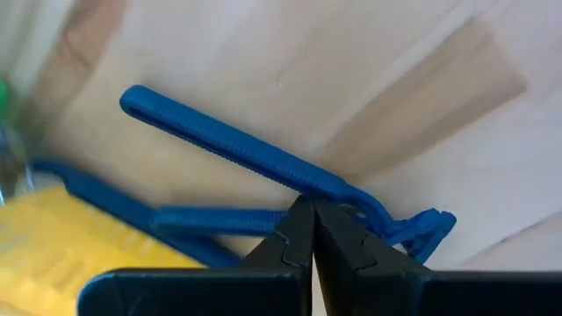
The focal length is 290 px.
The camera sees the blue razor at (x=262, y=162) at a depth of 0.10 m.
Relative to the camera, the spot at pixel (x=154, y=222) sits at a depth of 0.11 m.
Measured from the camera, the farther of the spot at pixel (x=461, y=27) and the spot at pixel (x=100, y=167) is the spot at pixel (x=100, y=167).
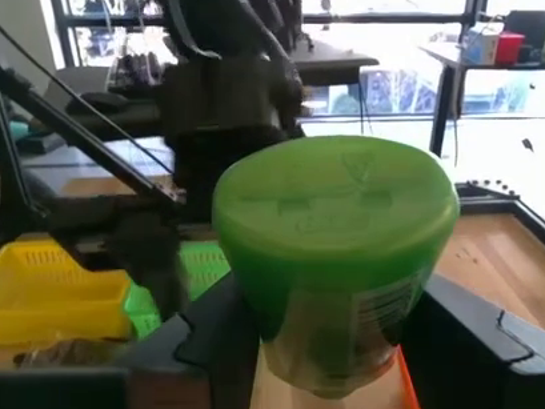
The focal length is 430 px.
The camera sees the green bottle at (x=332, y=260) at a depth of 0.06 m.
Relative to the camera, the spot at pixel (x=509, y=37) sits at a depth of 2.00 m.
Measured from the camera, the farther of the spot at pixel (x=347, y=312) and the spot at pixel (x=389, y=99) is the spot at pixel (x=389, y=99).
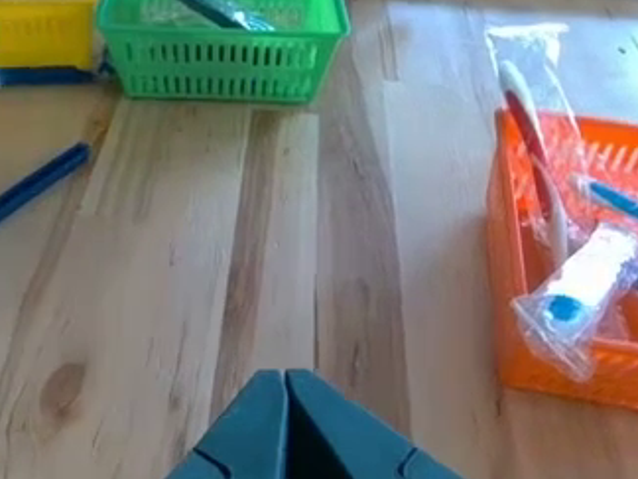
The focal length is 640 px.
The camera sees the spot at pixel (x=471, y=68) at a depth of 0.50 m.
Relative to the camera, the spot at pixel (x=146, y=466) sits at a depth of 0.25 m.
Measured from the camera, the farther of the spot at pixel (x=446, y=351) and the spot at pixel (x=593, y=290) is the spot at pixel (x=446, y=351).
